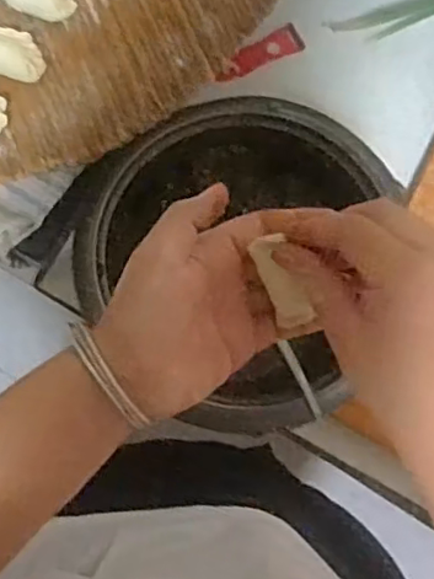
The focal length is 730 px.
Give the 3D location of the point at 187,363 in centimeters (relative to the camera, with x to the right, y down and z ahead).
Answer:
(-1.5, 3.6, 36.4)

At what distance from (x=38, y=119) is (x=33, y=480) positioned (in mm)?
267

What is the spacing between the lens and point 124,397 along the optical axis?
0.348 meters

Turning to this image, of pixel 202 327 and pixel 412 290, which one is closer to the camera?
pixel 412 290

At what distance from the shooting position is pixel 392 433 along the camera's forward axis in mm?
341

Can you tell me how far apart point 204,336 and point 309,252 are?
67 mm

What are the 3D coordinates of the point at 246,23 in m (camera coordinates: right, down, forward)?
(0.022, -0.196, 0.528)

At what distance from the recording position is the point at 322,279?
350 mm

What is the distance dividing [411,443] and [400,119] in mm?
446

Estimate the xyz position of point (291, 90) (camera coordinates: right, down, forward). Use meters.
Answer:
(0.072, -0.193, 0.700)

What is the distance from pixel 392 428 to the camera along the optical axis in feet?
1.114

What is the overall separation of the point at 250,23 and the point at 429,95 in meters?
0.260

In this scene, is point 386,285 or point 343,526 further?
point 343,526

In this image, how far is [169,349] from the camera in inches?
13.77

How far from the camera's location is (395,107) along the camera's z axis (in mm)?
711

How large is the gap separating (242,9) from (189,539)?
37.0 cm

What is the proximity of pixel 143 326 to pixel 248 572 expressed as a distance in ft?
0.651

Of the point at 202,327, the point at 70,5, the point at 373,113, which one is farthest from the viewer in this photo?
the point at 373,113

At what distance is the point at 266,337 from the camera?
406mm

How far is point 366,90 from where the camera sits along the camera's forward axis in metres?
0.712

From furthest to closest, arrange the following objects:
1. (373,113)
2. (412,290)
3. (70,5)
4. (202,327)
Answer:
(373,113), (70,5), (202,327), (412,290)

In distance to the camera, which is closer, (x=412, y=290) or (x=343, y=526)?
(x=412, y=290)

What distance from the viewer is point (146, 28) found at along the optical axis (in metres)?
0.520
